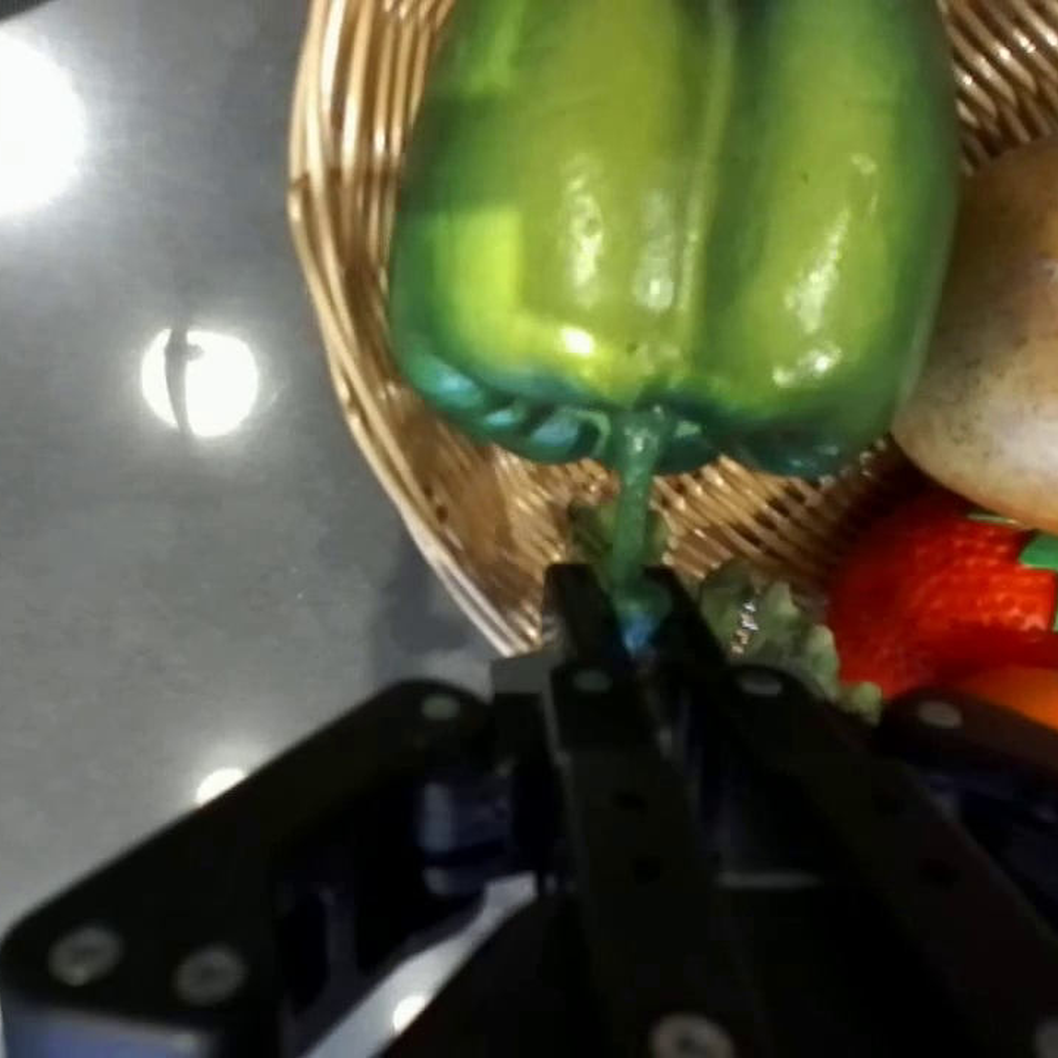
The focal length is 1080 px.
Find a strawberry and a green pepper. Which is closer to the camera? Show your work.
Strawberry: pixel (957, 585), depth ≈ 19.9 cm
Green pepper: pixel (682, 185), depth ≈ 13.4 cm
Depths: 13.4 < 19.9
Answer: green pepper
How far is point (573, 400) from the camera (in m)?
0.145
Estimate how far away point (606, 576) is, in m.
0.164
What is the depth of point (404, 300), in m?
0.153
